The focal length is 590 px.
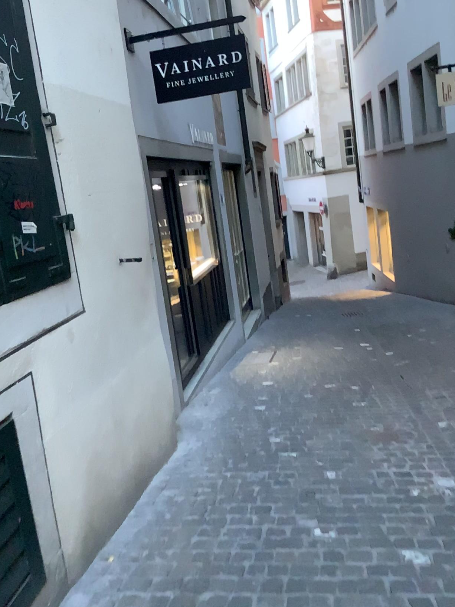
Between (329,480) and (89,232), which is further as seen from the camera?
(329,480)

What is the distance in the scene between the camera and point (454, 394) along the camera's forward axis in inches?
179

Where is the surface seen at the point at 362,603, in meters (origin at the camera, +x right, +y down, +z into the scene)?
(0.47, 1.04, 2.12)

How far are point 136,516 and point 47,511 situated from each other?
79cm

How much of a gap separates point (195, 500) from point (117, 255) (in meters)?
1.31

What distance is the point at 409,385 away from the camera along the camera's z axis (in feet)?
16.0

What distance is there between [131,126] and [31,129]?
3.94ft

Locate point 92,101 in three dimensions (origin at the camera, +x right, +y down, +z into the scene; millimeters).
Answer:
(-672, -1003, 2914)

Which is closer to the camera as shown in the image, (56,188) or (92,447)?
(56,188)

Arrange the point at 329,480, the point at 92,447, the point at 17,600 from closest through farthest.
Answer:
1. the point at 17,600
2. the point at 92,447
3. the point at 329,480

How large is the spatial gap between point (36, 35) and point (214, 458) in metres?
2.53

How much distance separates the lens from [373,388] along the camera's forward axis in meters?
4.93

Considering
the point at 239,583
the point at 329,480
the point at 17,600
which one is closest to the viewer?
the point at 17,600

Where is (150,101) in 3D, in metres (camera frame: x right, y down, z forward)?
(-0.62, -1.63, 4.75)

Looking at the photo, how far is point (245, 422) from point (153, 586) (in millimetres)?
2152

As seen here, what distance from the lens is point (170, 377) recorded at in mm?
3943

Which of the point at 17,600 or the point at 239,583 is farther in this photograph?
the point at 239,583

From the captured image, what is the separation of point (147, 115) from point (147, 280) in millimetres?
1934

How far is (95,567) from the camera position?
2479 millimetres

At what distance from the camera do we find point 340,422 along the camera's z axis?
4192 mm

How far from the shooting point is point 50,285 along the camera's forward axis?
2313 mm

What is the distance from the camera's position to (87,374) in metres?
2.60

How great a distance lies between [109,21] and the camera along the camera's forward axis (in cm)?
319
